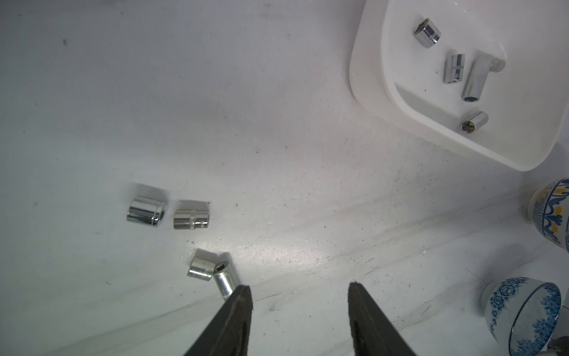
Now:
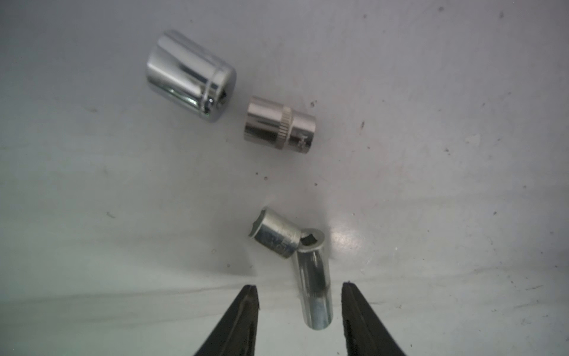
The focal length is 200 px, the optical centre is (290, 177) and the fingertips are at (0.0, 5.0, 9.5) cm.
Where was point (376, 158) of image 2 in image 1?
[248, 218]
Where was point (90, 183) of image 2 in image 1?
[96, 269]
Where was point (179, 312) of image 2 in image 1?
[155, 332]
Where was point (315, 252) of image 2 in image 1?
[222, 273]
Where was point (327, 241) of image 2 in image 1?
[232, 266]
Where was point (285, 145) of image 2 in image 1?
[195, 227]
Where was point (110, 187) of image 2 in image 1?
[107, 268]
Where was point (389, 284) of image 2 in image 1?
[281, 280]
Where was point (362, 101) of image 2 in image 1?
[233, 195]
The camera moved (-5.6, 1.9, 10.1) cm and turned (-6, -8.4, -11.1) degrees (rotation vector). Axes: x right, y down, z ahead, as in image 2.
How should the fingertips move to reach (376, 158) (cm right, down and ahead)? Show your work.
Same point in image 1: (248, 218)
Lens distortion: small
With the camera's turn undone = (248, 218) rotated by (6, 8.4, 11.1) degrees = (273, 190)
Parallax in x = 273 - 376 = -103 px
Pixels from centre = 273 - 290 = -17 px
Depth = (focal length · move right - pixels from centre · move ahead) / parallax = (200 · (-5.6) - (-17) · 10.1) / (-103) = (-1120 - (-171.7)) / (-103) = -948.3 / (-103) = 9.2 cm
Right of the camera = (x - centre x) · depth / focal length = (376 - 290) · 9.2 / 200 = 4.0 cm
Down from the camera = (y - centre y) · depth / focal length = (158 - 177) · 9.2 / 200 = -0.9 cm
Offset = (right, down, depth) - fingertips = (4.0, -0.9, 9.2) - (0.0, 5.0, 9.5) = (4.0, -5.9, -0.3) cm
Between the fingers? no
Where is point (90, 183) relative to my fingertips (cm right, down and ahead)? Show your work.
Same point in image 1: (96, 269)
Lens distortion: small
With the camera's turn undone = (96, 269) rotated by (6, 8.4, 11.1) degrees = (141, 205)
Parallax in x = 141 - 90 = 51 px
Pixels from centre = 141 - 290 = -149 px
Depth = (focal length · move right - pixels from centre · move ahead) / parallax = (200 · (-5.6) - (-149) · 10.1) / 51 = (-1120 - (-1504.9)) / 51 = 384.9 / 51 = 7.5 cm
Right of the camera = (x - centre x) · depth / focal length = (90 - 290) · 7.5 / 200 = -7.5 cm
Down from the camera = (y - centre y) · depth / focal length = (183 - 177) · 7.5 / 200 = 0.2 cm
Offset = (right, down, depth) - fingertips = (-7.5, 0.2, 7.5) - (0.0, 5.0, 9.5) = (-7.5, -4.8, -2.0) cm
Between the fingers? no
